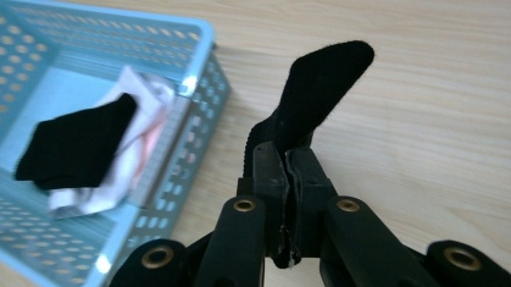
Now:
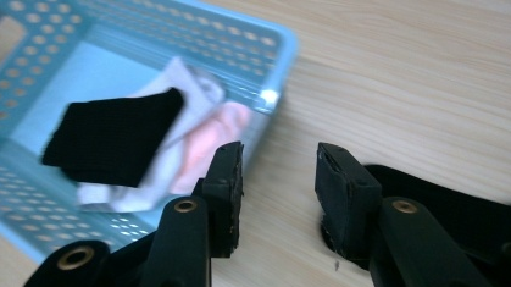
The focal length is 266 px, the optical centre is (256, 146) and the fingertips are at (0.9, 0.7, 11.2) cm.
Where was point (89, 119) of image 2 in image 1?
[55, 132]
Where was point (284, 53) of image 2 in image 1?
[203, 43]
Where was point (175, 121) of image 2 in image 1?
[130, 123]
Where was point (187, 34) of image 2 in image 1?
[133, 44]
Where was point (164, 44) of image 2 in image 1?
[119, 58]
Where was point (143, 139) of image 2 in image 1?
[99, 142]
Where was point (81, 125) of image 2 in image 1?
[48, 139]
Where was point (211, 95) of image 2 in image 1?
[163, 96]
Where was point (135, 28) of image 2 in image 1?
[93, 47]
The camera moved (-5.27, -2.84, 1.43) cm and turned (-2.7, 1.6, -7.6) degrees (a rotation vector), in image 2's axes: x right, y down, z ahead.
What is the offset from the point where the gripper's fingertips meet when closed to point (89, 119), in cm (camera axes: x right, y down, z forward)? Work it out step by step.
In image 1: (55, 132)
Lens distortion: small
With the camera's turn undone = (55, 132) rotated by (2.7, -1.6, 7.6) degrees = (46, 91)
Shift in x = 46 - 89 = -43 px
Pixels from centre = 46 - 256 = -210 px
Depth = (focal length × move right - pixels from centre × move ahead) / shift = (266 × (-5.27) - (-210) × 1.43) / (-43) = (-1401.82 - (-300.3)) / (-43) = -1101.52 / (-43) = 25.6 cm
Right of the camera = (x - centre x) × depth / focal length = (89 - 256) × 25.6 / 266 = -16.1 cm
Down from the camera = (y - centre y) × depth / focal length = (119 - 146) × 25.6 / 266 = -2.6 cm
From the fingertips = (right, down, depth) - fingertips = (-16.1, -2.6, 25.6) - (0.9, 0.7, 11.2) = (-17.0, -3.3, 14.4) cm
Would the fingertips close on that exact spot? no
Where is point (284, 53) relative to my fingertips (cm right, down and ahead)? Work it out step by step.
In image 1: (203, 43)
Lens distortion: small
With the camera's turn undone = (203, 43) rotated by (2.7, -1.6, 7.6) degrees = (209, 21)
Shift in x = 209 - 284 = -75 px
Pixels from centre = 209 - 256 = -47 px
Depth = (focal length × move right - pixels from centre × move ahead) / shift = (266 × (-5.27) - (-47) × 1.43) / (-75) = (-1401.82 - (-67.21)) / (-75) = -1334.61 / (-75) = 17.8 cm
Right of the camera = (x - centre x) × depth / focal length = (284 - 256) × 17.8 / 266 = 1.9 cm
Down from the camera = (y - centre y) × depth / focal length = (53 - 146) × 17.8 / 266 = -6.2 cm
From the fingertips = (right, down, depth) - fingertips = (1.9, -6.2, 17.8) - (0.9, 0.7, 11.2) = (1.0, -6.9, 6.6) cm
Would the fingertips close on that exact spot? no
